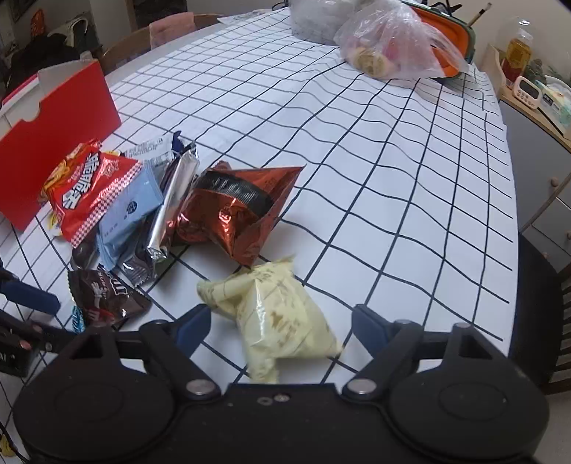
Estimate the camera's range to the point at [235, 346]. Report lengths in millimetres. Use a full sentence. The distance from the camera to the point at [235, 346] is 167 mm.
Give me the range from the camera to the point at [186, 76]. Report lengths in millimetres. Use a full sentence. The distance between the lens and the point at [186, 76] is 390 mm.
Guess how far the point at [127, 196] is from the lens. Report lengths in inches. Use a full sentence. The depth of the point at [127, 196] is 7.7 in.
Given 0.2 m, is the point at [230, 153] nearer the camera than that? nope
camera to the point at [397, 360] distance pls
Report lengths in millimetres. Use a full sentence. Relative to the camera, the point at [397, 360] sits at a depth of 65 mm.
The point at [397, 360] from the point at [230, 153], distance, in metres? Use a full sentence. The 3D distance between the point at [397, 360] and the point at [230, 153] comes to 0.253 m.
